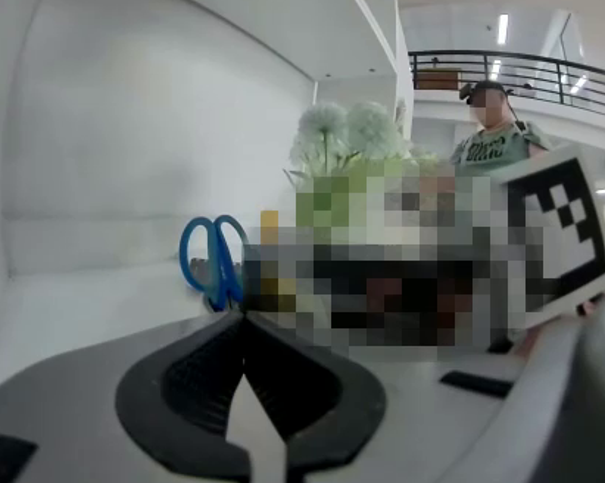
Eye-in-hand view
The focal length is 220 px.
The camera depth at point x=211, y=236 is 17.1 cm.
In this image, the depth of point x=390, y=22 is roughly 43.1 cm.
Taking depth into account, point x=61, y=212 and point x=127, y=44 are 29.0 cm apart.
